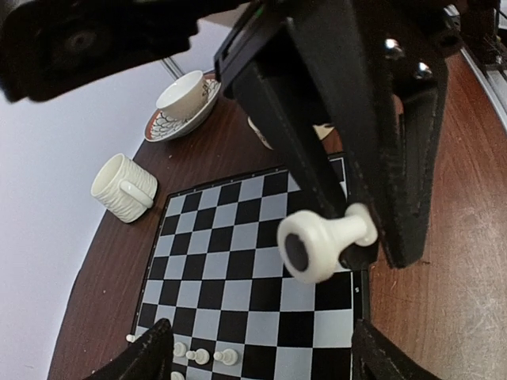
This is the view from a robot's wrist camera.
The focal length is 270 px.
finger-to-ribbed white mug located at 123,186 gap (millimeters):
361
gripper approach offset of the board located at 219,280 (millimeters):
145
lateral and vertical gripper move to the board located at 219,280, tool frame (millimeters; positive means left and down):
+46, +103
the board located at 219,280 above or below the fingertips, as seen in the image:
above
